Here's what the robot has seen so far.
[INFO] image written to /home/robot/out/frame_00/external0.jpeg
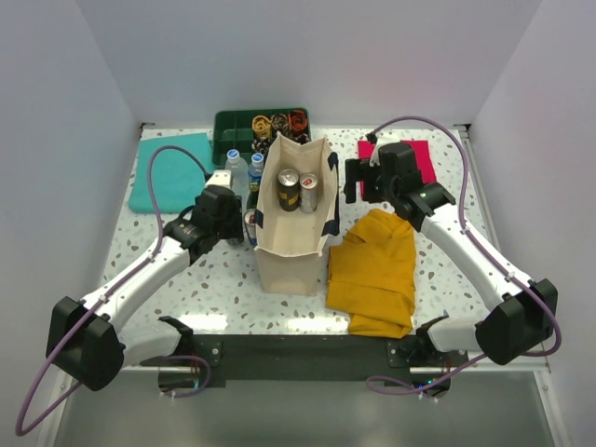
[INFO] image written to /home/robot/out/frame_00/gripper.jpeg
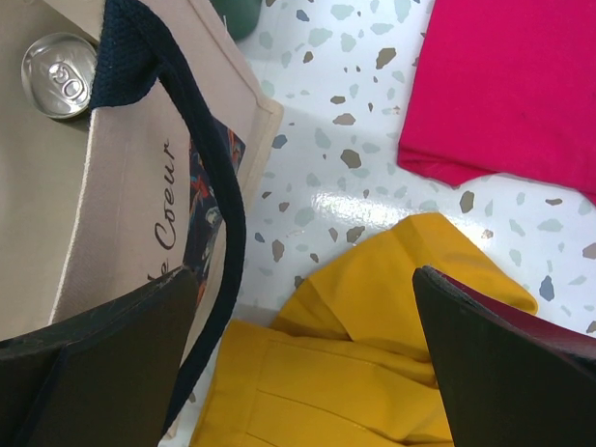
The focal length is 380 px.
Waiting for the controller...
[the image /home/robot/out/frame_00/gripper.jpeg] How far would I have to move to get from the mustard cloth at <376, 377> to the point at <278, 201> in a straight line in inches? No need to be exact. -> Around 7 inches
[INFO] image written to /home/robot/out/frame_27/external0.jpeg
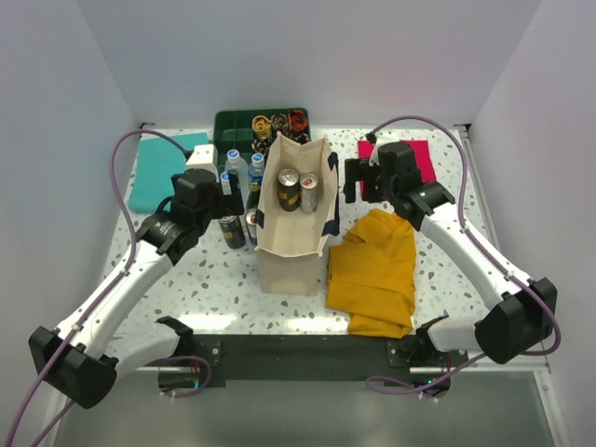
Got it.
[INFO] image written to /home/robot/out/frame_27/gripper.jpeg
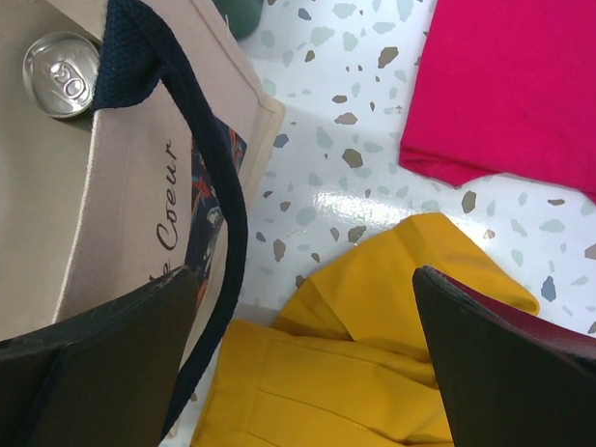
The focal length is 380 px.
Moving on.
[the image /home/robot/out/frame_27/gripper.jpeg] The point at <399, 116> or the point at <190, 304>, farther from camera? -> The point at <399, 116>
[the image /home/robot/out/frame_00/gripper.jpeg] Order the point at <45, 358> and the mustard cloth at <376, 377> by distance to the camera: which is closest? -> The point at <45, 358>
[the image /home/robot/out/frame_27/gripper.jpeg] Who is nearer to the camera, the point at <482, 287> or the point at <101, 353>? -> The point at <101, 353>
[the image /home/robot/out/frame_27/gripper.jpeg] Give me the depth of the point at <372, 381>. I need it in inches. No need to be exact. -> Around 12 inches
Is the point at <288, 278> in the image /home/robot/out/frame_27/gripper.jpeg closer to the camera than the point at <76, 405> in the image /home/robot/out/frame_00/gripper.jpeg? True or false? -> False
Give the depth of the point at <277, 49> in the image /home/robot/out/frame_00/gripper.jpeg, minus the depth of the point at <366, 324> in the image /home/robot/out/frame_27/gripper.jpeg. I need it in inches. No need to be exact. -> 2 inches
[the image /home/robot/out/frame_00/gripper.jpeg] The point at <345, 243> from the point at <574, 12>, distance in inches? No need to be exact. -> Around 11 inches
